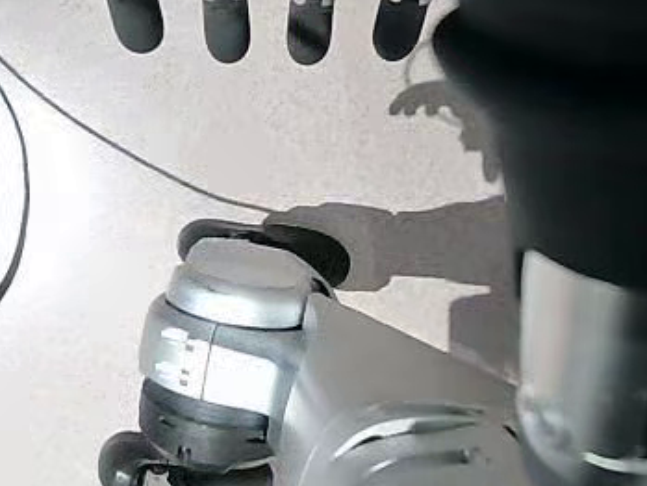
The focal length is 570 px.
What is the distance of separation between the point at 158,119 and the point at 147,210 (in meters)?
0.11

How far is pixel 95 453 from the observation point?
0.61 meters

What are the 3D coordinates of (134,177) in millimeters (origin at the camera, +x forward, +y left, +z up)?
(599, 208, 73)

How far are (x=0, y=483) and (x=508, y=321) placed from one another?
62.8cm

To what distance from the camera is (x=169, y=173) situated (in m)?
0.63

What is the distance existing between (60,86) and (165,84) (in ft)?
0.38

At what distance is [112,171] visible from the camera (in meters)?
0.59

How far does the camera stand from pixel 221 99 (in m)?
0.65

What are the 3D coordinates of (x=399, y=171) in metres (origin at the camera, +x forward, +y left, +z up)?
(0.715, -0.092, 0.090)

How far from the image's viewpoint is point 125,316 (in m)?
0.61

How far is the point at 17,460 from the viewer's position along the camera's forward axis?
599mm

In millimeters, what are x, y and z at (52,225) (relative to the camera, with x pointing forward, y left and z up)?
(582, 292, 19)

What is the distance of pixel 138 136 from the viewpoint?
0.62 meters

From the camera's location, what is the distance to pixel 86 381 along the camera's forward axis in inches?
23.83

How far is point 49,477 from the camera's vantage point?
607mm

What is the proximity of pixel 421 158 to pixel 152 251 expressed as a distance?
1.136 feet

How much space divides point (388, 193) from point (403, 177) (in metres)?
0.03

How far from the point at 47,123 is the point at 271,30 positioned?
281mm
